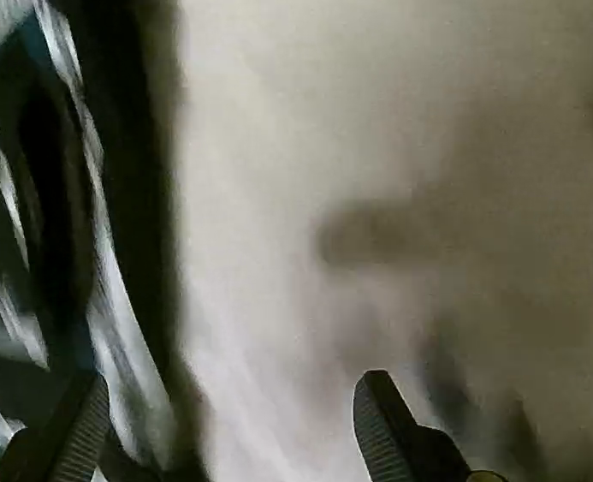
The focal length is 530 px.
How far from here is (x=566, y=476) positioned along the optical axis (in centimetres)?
9.3

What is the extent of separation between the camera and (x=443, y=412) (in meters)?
0.11

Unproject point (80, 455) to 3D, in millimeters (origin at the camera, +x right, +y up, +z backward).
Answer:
(-40, -42, -90)

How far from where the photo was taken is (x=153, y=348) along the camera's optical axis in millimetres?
153

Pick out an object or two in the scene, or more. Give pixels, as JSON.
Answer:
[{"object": "blanket", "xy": [490, 48]}, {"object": "sweater", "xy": [62, 211]}]

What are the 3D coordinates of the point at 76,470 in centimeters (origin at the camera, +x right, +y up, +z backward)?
(-4.0, -4.3, -8.6)

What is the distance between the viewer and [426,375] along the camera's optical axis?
108 millimetres

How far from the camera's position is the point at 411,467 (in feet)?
0.27

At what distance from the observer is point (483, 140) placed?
8.9cm

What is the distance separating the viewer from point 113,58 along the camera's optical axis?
0.13m

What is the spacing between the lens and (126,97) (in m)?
0.13
